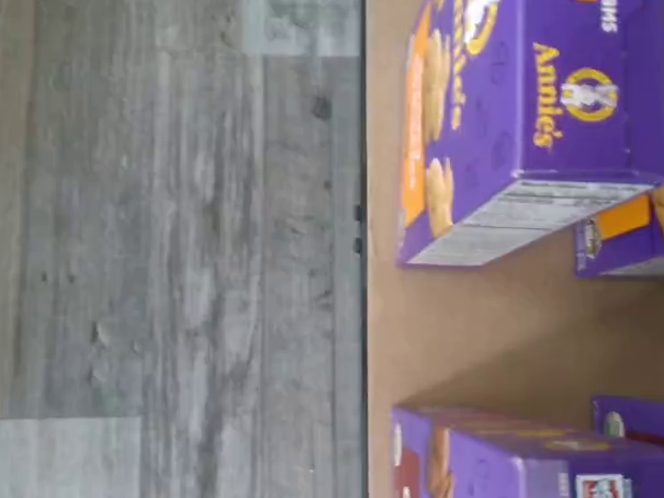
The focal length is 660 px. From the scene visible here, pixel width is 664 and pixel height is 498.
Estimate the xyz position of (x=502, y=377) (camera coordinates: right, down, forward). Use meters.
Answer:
(0.097, 0.073, 0.375)

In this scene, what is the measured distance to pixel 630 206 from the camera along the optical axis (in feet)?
1.07

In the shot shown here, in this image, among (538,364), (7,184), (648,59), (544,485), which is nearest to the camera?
(544,485)

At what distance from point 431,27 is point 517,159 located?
0.14 metres

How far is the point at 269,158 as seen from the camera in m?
0.46

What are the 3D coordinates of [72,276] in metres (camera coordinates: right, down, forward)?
(-0.168, 0.018, 0.435)

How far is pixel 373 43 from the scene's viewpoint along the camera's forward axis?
40.6 cm

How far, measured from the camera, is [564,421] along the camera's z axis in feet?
1.22

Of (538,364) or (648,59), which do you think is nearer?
(648,59)

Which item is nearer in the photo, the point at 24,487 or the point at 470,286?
the point at 470,286

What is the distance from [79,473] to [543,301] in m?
0.30

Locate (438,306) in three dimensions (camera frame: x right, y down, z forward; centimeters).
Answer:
(6.2, 3.3, 38.1)

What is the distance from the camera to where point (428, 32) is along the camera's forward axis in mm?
315

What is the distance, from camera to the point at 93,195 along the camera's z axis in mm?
445

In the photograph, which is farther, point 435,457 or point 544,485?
point 435,457

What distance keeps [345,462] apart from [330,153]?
0.686ft

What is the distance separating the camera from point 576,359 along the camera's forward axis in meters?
0.38

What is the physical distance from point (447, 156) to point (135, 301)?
0.26 m

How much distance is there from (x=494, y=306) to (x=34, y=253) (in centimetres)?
29.4

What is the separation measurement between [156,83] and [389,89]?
0.550ft

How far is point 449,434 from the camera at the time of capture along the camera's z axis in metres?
0.24

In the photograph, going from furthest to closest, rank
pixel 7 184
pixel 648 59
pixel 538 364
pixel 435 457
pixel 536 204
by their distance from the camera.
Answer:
1. pixel 7 184
2. pixel 538 364
3. pixel 435 457
4. pixel 536 204
5. pixel 648 59

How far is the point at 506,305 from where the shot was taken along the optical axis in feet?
1.25
